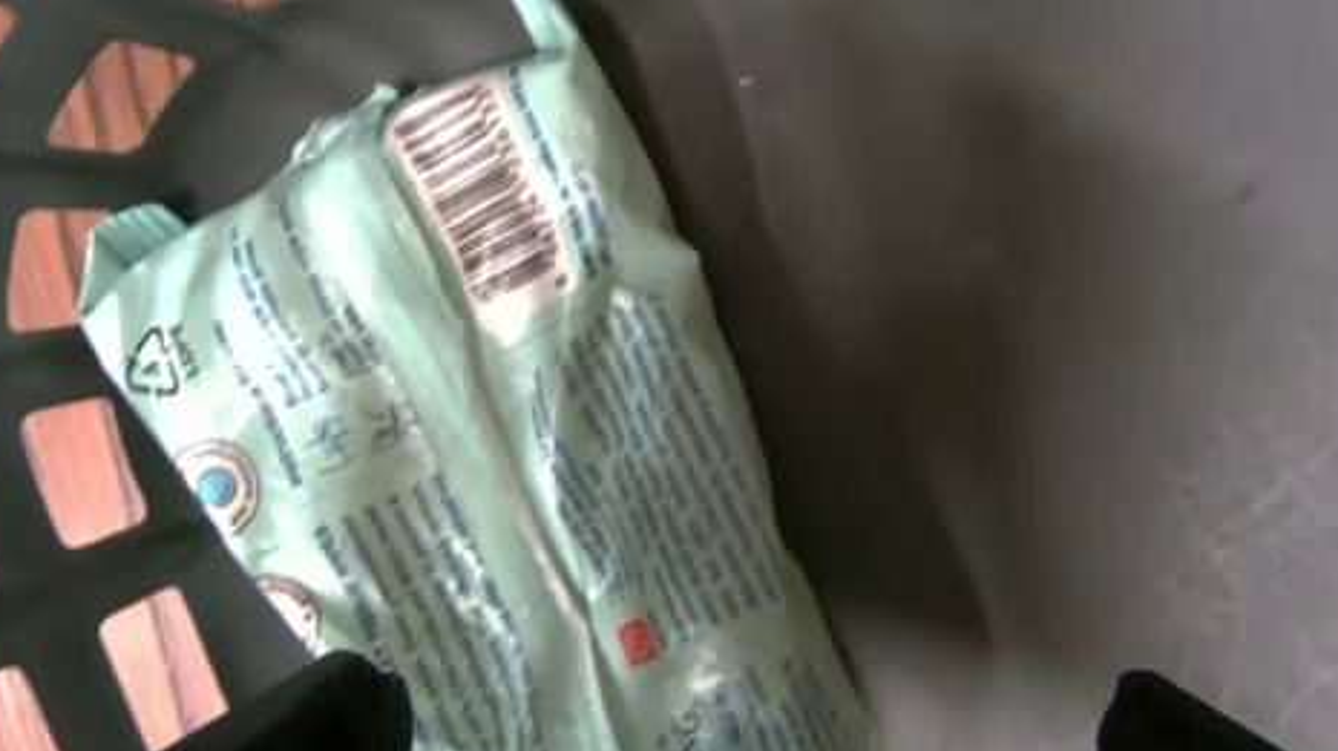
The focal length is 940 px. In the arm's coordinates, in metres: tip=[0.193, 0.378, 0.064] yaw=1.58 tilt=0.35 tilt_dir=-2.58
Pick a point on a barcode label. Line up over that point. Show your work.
Barcode label: at (447, 133)
Where the gripper would land: (757, 650)
Offset right in the image ~ -0.038 m
Offset up in the image ~ 0.059 m
Image right, in the arm's axes = (cos(yaw), sin(yaw)) = (cos(1.58), sin(1.58)) = (-0.009, 1.000)
Image up, in the arm's axes = (-sin(yaw), cos(yaw)) = (-1.000, -0.009)
Move = offset right * image right + offset up * image up = -0.038 * (-0.009, 1.000) + 0.059 * (-1.000, -0.009) = (-0.059, -0.039) m
New position = tip + move = (0.193, 0.378) + (-0.059, -0.039) = (0.134, 0.339) m
Length of the move = sqrt((-0.059)**2 + (-0.039)**2) = 0.071 m
Lined up already (within 0.02 m)? 0.071 >= 0.02, so no
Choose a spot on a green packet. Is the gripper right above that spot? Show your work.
Green packet: at (415, 361)
Where the gripper would land: (757, 650)
Offset right in the image ~ -0.044 m
Offset up in the image ~ 0.032 m
Image right, in the arm's axes = (cos(yaw), sin(yaw)) = (cos(1.58), sin(1.58)) = (-0.009, 1.000)
Image up, in the arm's axes = (-sin(yaw), cos(yaw)) = (-1.000, -0.009)
Move = offset right * image right + offset up * image up = -0.044 * (-0.009, 1.000) + 0.032 * (-1.000, -0.009) = (-0.032, -0.044) m
New position = tip + move = (0.193, 0.378) + (-0.032, -0.044) = (0.161, 0.334) m
Length of the move = sqrt((-0.032)**2 + (-0.044)**2) = 0.054 m
Lined up (within 0.02 m)? 0.054 >= 0.02, so no
